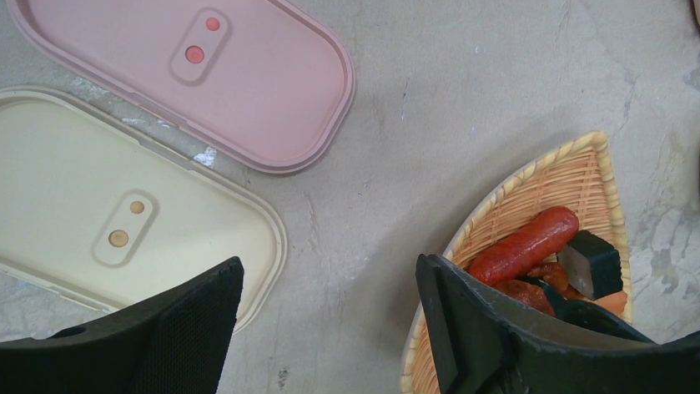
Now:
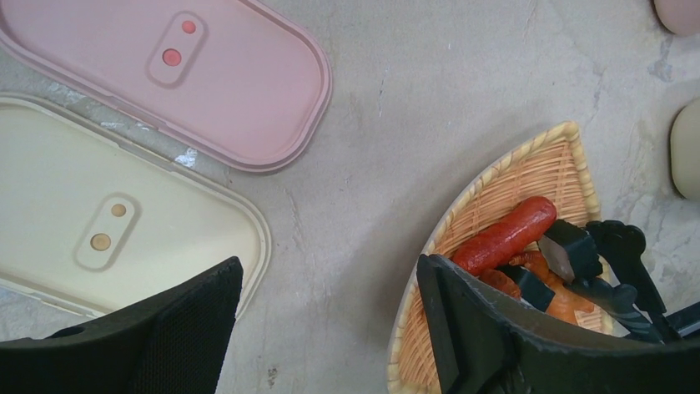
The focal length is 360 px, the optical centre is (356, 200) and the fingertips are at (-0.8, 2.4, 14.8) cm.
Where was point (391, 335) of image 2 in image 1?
[405, 346]
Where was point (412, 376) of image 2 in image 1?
[424, 386]
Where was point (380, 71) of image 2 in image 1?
[405, 73]
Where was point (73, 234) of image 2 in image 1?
[92, 229]
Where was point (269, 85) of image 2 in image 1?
[292, 85]
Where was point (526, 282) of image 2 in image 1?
[544, 295]
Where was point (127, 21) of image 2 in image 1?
[151, 17]
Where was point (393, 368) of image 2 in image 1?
[406, 380]
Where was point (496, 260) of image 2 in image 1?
[514, 271]
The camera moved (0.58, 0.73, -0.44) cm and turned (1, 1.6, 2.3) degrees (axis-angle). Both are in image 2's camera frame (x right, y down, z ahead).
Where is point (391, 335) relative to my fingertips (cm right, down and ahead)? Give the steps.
Same point in image 1: (405, 346)
Lens distortion: small
Corrected for the turn = (405, 346) rotated by (-1, -1.6, -2.3) degrees = (401, 351)
Shift in y = 351 - 335 = 16 px
Pixels from centre = 351 - 200 = 151 px
Depth = (focal length * move down - pixels from centre * move ahead) / shift = (360 * 0.73 - 151 * (-0.44)) / 16 = (262.8 - (-66.44)) / 16 = 329.24 / 16 = 20.6 cm
Right of the camera = (x - centre x) * depth / focal length = (391 - 356) * 20.6 / 360 = 2.0 cm
Down from the camera = (y - centre y) * depth / focal length = (335 - 200) * 20.6 / 360 = 7.7 cm
Offset = (right, down, depth) - fingertips = (2.0, 7.7, 20.6) - (-0.8, 2.4, 14.8) = (2.8, 5.3, 5.8) cm
Is that point where the fingertips would close? no
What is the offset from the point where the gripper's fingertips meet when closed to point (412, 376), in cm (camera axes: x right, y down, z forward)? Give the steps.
Same point in image 1: (424, 386)
Lens distortion: small, but the point shifts too little to triangulate reliably
Depth by eye ~ 22.8 cm
Right of the camera = (x - centre x) * depth / focal length = (412 - 356) * 22.8 / 360 = 3.5 cm
Down from the camera = (y - centre y) * depth / focal length = (376 - 200) * 22.8 / 360 = 11.1 cm
Offset = (right, down, depth) - fingertips = (3.5, 11.1, 22.8) - (-0.8, 2.4, 14.8) = (4.3, 8.7, 8.0) cm
Is that point where the fingertips would close? no
